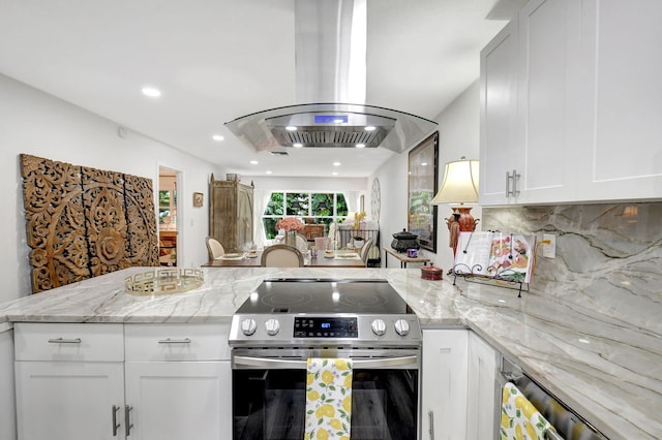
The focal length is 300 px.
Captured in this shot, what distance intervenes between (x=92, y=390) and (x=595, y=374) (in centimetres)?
176

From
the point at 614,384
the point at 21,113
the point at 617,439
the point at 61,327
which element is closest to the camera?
the point at 617,439

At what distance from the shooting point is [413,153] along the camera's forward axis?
3773mm

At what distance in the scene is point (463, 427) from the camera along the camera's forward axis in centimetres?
120

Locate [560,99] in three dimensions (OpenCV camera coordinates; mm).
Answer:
(810, -426, 1050)

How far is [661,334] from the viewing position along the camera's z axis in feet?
3.21

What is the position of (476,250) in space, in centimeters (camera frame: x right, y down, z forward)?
(83, 17, 170)

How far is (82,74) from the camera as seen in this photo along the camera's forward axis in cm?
221

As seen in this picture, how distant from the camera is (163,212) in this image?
7.64 m

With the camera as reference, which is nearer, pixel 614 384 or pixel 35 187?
pixel 614 384

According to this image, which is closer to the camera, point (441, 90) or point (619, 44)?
point (619, 44)

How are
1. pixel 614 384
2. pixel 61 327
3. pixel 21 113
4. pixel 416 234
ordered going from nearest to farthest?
pixel 614 384 → pixel 61 327 → pixel 21 113 → pixel 416 234

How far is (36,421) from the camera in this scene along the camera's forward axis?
123cm

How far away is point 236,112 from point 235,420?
2.73 metres

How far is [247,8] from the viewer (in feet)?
4.92

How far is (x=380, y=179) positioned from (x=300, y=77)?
5159 millimetres

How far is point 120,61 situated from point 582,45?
2.53 meters

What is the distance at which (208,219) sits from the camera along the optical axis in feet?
20.4

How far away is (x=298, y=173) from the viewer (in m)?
7.53

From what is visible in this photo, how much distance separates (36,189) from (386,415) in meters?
3.08

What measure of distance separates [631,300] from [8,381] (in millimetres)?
2434

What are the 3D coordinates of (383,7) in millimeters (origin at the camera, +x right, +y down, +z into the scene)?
(257, -1044, 1460)

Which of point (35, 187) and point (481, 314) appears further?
point (35, 187)
